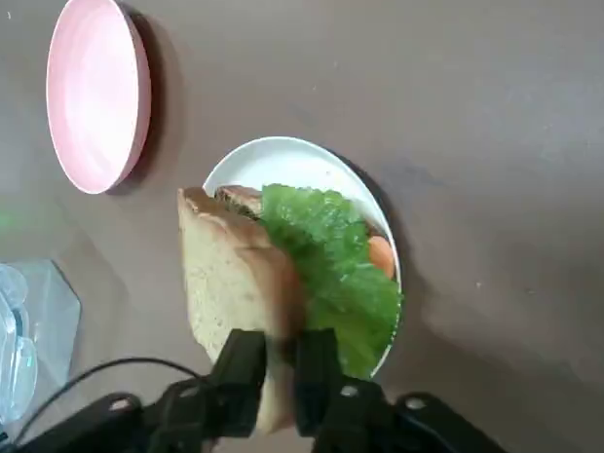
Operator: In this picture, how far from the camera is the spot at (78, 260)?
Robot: 50.2 cm
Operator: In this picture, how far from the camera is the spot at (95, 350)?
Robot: 49.6 cm
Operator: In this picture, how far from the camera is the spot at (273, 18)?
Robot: 26.7 cm
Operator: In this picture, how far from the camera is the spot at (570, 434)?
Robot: 17.9 cm
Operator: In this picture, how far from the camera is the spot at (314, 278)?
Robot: 20.7 cm
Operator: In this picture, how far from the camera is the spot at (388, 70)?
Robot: 21.9 cm
